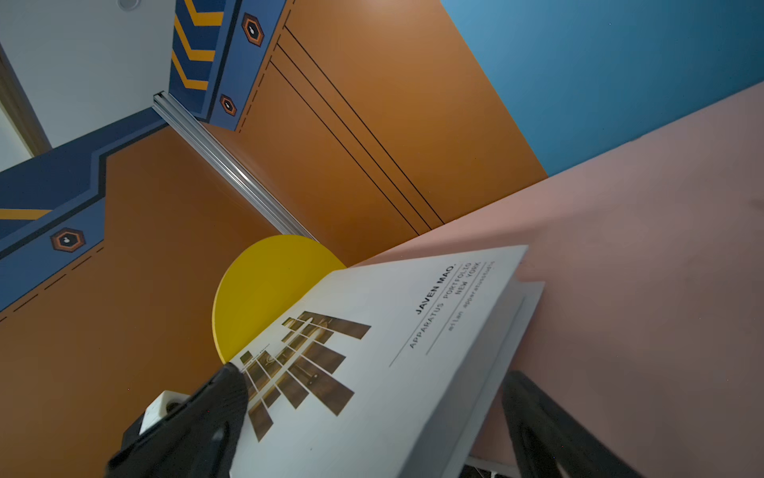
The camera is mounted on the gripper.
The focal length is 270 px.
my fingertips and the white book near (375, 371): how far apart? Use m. 0.082 meters
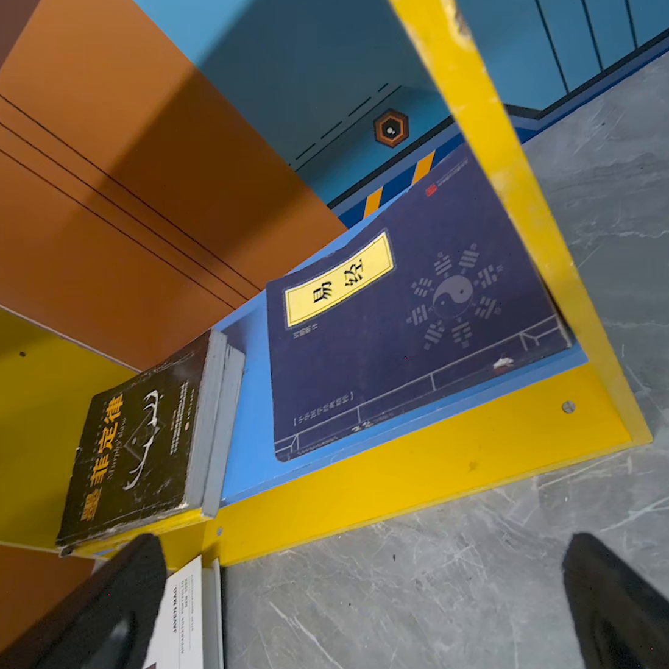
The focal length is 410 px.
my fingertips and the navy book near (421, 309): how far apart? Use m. 0.163 meters
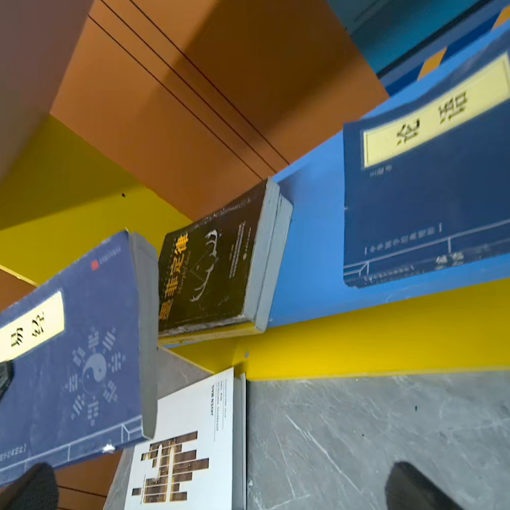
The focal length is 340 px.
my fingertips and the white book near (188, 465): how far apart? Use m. 0.445 meters
